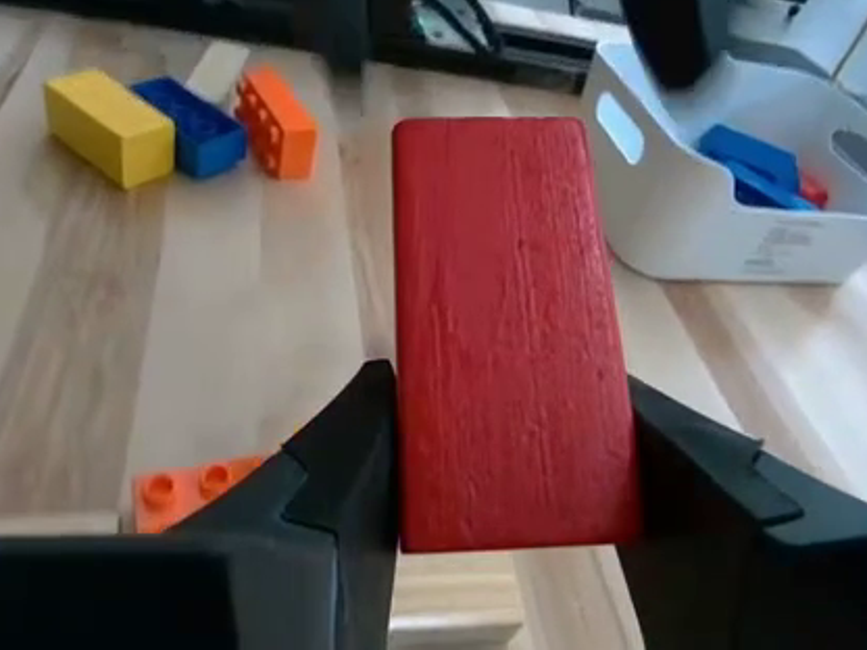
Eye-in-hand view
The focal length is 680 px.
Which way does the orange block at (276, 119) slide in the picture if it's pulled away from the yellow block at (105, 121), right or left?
Right.
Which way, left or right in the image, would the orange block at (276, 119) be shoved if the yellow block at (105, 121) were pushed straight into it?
Right.
